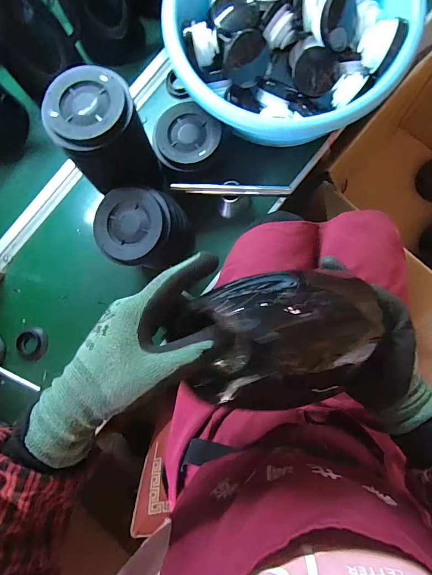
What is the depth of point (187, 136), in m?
0.538
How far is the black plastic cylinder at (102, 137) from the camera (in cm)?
52.0
